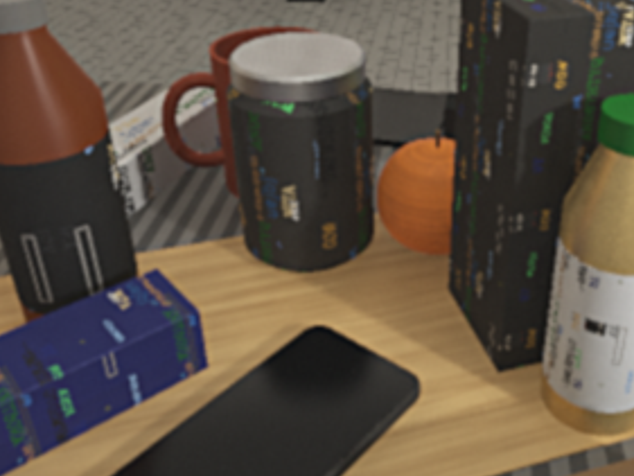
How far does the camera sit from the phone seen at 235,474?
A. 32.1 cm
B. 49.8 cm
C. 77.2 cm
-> A.
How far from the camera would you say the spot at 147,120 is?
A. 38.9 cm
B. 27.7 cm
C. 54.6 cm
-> C.
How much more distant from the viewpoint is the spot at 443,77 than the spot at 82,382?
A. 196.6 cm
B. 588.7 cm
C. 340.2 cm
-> A.
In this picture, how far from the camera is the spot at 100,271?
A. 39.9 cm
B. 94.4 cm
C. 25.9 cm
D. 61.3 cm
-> A.
